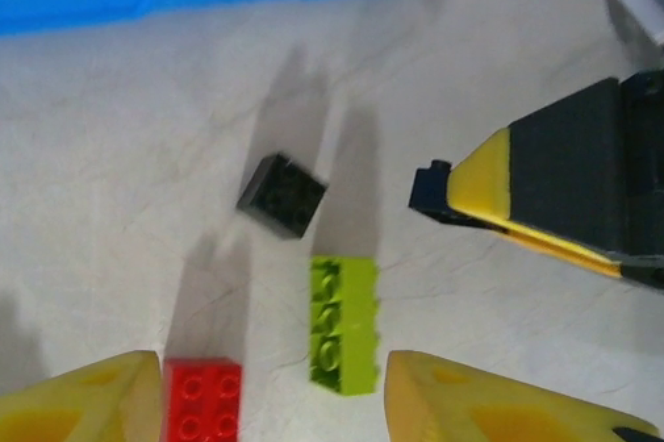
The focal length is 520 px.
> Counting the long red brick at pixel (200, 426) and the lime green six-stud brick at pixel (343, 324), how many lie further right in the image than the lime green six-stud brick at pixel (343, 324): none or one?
none
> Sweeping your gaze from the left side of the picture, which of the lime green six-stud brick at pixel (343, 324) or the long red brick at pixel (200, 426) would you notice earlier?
the long red brick
